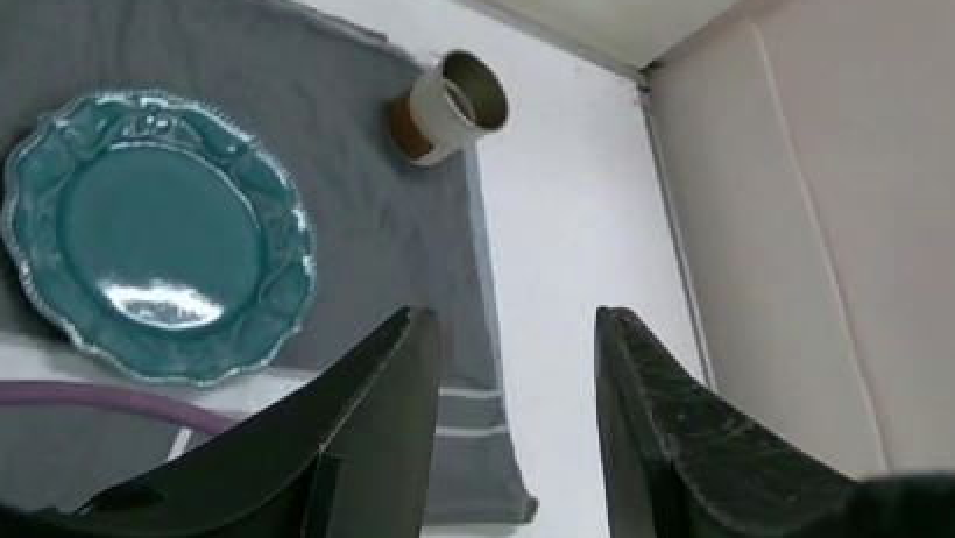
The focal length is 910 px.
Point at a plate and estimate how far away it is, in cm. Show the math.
Position in the image: (154, 227)
Endpoints: (41, 118), (275, 352)
Span in pixels = √((275 - 41)² + (352 - 118)²) = 331 px
True span ≈ 20.2 cm
Distance = focal length · true span / span in pixels = 910 · 20.2 / 331 = 55.5 cm
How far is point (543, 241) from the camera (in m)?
0.882
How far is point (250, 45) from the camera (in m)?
0.703
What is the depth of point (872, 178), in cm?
96.7
